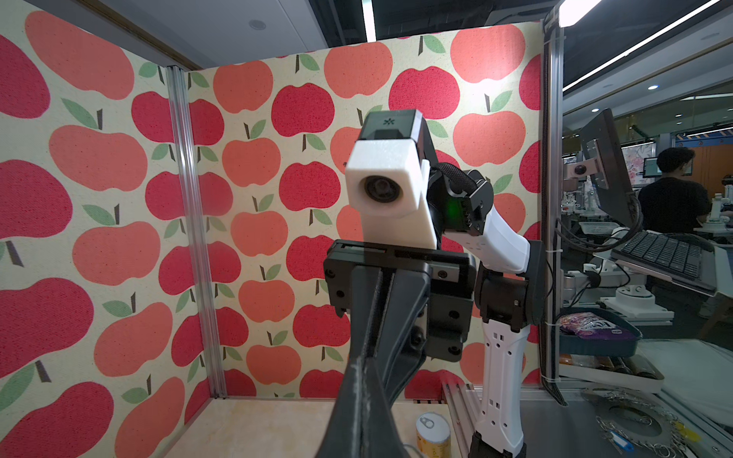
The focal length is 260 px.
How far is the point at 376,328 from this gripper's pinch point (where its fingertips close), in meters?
0.040

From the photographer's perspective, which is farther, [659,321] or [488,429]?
[659,321]

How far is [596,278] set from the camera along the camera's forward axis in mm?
691

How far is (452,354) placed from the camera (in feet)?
0.523

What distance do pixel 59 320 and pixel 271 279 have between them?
17.16 inches

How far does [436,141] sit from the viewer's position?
72.0cm

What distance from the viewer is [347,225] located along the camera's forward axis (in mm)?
765

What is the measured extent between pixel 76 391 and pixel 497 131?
3.610ft

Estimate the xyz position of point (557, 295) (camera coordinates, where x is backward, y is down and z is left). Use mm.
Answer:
(-697, 180, -534)

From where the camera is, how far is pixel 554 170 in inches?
26.17

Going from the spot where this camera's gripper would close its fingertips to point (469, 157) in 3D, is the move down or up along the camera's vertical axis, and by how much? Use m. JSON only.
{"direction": "up", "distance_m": 0.227}

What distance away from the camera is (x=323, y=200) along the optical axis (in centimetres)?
76.6

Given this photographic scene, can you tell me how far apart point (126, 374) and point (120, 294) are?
0.177m

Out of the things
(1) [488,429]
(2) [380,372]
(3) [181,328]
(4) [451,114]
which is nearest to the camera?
(2) [380,372]

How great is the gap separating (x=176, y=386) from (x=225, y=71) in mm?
866

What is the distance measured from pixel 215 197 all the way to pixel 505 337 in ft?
2.753

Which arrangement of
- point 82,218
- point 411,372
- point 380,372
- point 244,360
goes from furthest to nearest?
point 244,360, point 82,218, point 411,372, point 380,372

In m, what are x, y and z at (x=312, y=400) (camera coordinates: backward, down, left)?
(-0.761, 0.489, 0.146)

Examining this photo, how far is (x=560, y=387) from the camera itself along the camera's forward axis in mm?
736

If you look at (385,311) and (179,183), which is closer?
(385,311)

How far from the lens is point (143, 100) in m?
0.690

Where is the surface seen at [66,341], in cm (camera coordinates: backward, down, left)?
(-49.8, 21.3, 57.5)

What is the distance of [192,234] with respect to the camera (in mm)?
802

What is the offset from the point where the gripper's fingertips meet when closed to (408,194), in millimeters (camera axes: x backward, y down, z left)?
(-22, -63, -21)

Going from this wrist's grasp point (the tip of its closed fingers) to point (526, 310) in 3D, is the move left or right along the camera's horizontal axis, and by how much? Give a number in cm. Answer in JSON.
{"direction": "right", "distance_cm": 25.0}

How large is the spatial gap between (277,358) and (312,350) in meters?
0.124

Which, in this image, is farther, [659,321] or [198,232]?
[659,321]
